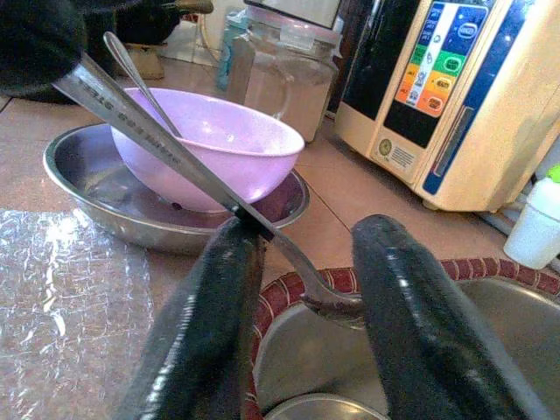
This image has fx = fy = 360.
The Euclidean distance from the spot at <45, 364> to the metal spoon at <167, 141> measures 4.6 in.
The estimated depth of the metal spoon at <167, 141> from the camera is 3.4 in.
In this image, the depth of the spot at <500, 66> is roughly 11.6 in.
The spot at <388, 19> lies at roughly 16.0 in from the camera.
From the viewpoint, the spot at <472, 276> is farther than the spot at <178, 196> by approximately 3.1 in.
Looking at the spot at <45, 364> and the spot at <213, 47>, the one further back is the spot at <213, 47>.
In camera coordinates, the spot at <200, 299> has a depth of 2.5 in.
